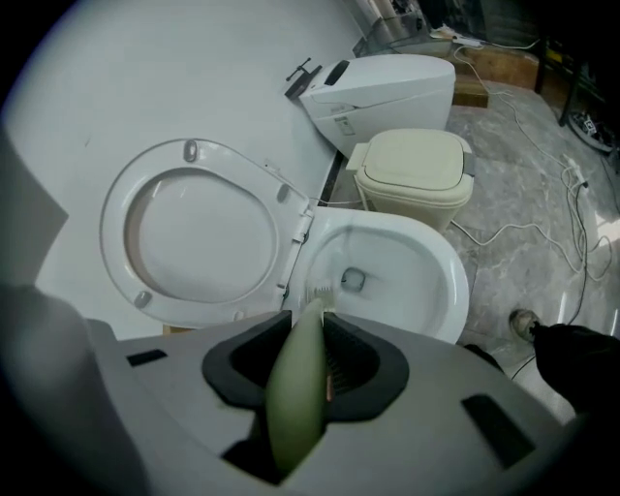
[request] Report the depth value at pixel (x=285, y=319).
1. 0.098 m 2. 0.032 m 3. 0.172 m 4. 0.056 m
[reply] 1. 0.098 m
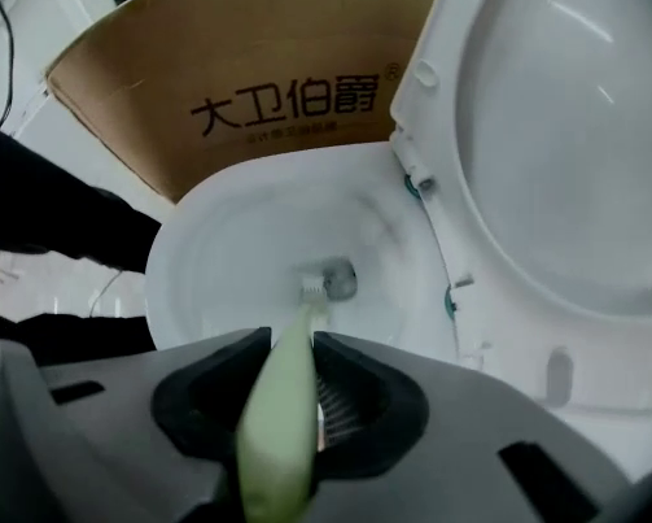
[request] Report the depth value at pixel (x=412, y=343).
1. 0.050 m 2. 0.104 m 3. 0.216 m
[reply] 3. 0.216 m
